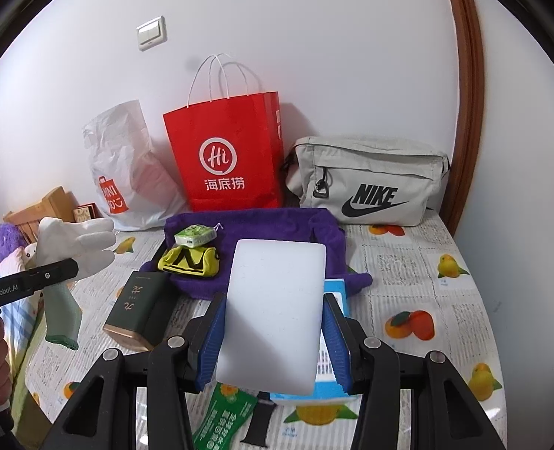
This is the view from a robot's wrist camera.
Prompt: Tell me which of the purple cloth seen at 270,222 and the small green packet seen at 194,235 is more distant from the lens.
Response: purple cloth

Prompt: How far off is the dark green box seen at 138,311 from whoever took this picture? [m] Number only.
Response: 0.263

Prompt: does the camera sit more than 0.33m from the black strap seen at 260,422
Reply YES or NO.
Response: NO

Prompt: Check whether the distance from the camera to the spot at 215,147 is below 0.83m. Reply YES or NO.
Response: YES

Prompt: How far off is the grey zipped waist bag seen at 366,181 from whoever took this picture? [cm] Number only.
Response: 42.2

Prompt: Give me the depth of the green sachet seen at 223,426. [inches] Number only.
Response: 7.2

